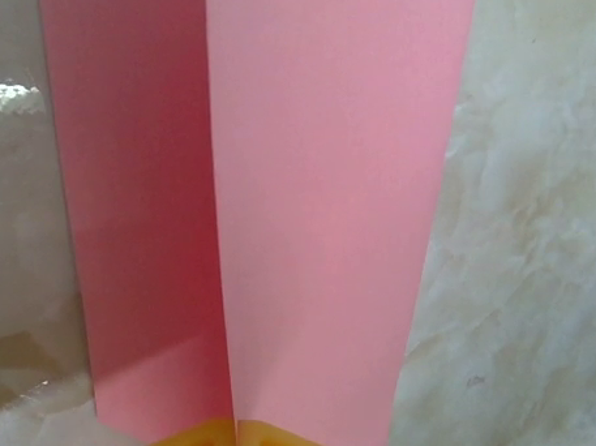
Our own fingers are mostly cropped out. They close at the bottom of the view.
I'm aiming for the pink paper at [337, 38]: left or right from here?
Right
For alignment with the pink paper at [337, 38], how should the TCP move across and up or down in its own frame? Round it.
2 centimetres right, 7 centimetres up
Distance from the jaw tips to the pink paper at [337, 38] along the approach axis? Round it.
5 centimetres
